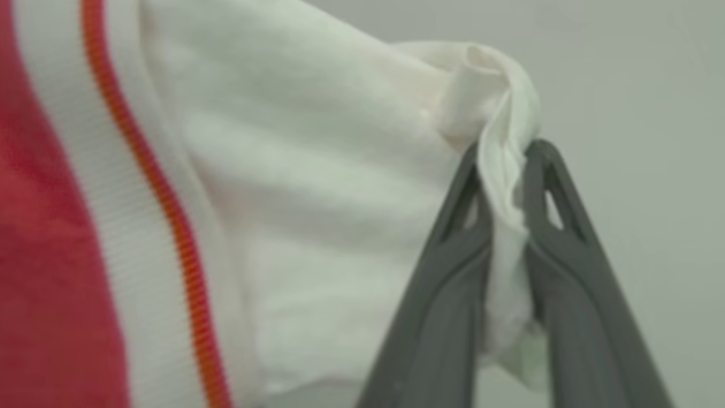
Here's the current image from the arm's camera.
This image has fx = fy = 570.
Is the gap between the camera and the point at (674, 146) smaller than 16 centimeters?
no

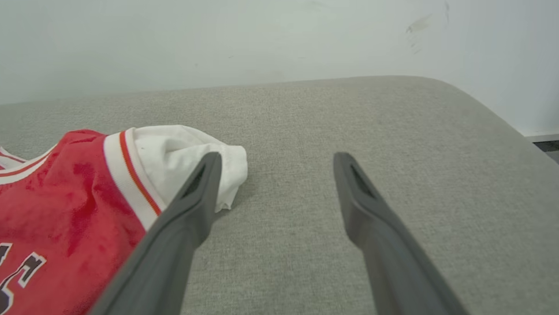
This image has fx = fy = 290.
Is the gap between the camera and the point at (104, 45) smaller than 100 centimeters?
yes

